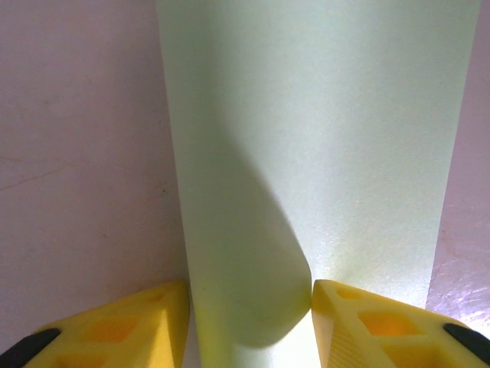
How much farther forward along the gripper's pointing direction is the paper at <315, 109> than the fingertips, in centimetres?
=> 1.2 centimetres
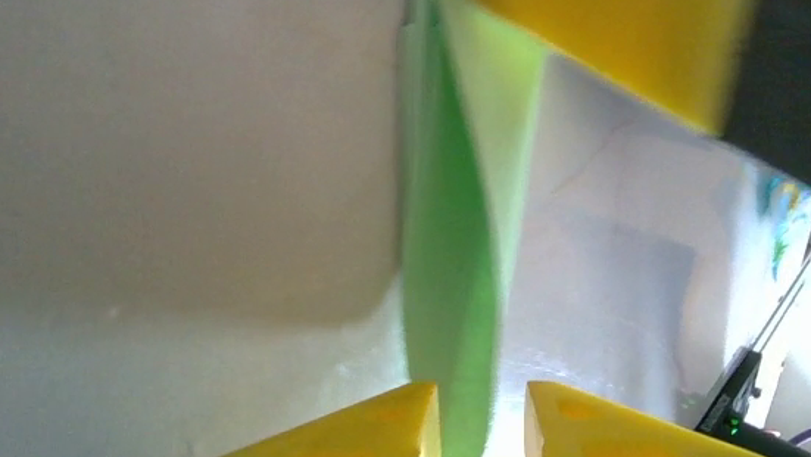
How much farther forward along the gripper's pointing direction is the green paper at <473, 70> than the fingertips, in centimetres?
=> 3.4 centimetres
